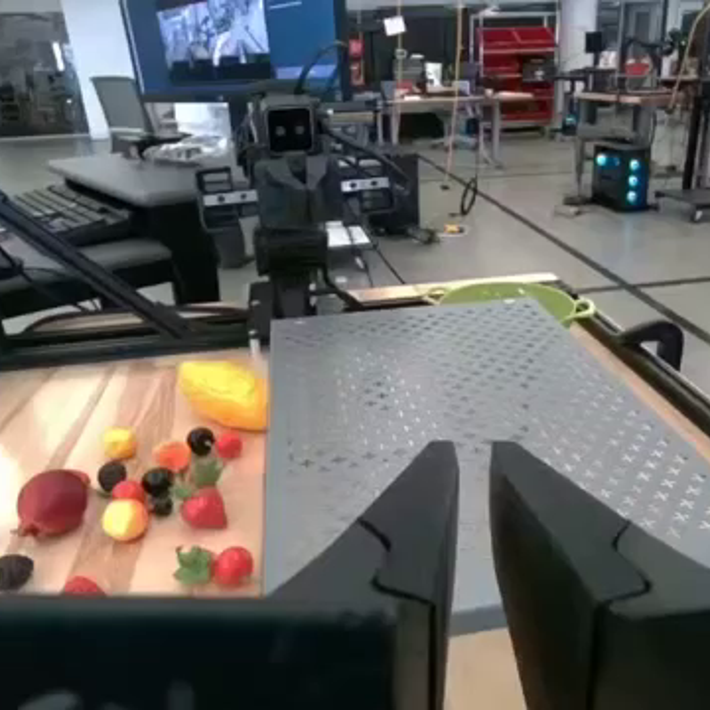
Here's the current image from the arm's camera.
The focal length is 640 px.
Query: Which way should the strawberry at (204, 513) be pushed to move it toward the middle of the photo, right or left?
Result: Right
Query: Gripper shoves the small orange-yellow fruit at (125, 519) sideways, camera view: which way does it go, right or left?
Result: Left
